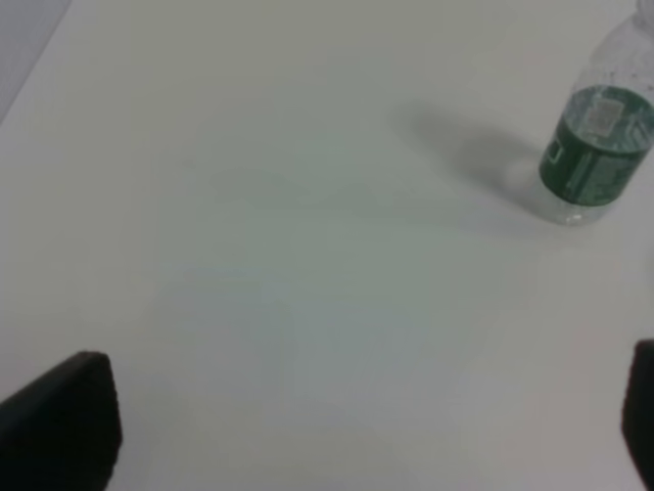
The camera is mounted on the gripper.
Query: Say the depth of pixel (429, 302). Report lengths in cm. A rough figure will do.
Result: 36 centimeters.
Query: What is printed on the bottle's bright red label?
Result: The label is green, not red.
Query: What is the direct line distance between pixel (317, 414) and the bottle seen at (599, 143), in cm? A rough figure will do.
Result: 21 centimeters.
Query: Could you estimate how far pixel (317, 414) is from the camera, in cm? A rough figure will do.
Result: 31 centimeters.
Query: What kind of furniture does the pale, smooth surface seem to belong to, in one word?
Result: Table
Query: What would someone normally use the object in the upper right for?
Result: It is normally used to hold water or another drink.
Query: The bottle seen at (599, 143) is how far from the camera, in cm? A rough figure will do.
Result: 35 centimeters.
